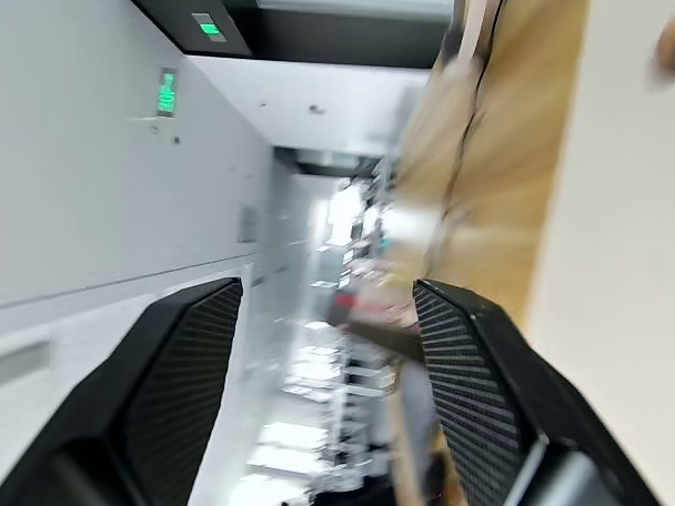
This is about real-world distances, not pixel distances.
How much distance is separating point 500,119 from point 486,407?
1.924ft

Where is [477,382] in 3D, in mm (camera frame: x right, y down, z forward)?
(28, 26, 67)

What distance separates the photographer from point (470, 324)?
0.070 meters

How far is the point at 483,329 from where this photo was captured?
68mm

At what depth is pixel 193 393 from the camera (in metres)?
0.070

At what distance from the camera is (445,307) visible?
0.267 feet

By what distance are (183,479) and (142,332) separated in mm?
30

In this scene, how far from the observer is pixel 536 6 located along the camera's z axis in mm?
481

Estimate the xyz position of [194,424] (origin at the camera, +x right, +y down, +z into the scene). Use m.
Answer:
(-0.030, 0.036, 0.069)

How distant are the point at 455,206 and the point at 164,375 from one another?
2.317 feet

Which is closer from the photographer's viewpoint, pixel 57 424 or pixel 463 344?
pixel 57 424

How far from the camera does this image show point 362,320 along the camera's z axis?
22.31 inches

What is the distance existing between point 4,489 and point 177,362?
28mm

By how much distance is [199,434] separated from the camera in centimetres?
7.0

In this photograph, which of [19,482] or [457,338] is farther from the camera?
[457,338]

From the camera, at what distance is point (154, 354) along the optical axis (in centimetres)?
5.9

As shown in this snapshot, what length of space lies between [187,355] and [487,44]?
0.775m

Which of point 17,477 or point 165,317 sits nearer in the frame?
point 17,477

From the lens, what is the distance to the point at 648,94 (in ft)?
0.834

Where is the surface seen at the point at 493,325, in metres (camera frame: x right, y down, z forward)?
(0.032, 0.015, 0.069)
